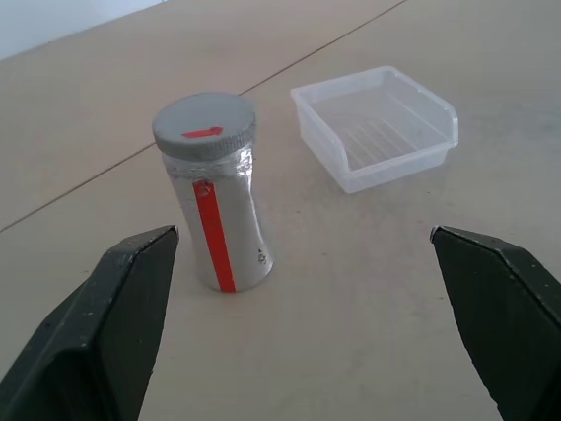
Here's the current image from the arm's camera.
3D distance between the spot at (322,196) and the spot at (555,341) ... 10 inches
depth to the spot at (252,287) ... 10 inches
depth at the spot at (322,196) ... 12 inches
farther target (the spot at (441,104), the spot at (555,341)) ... the spot at (441,104)
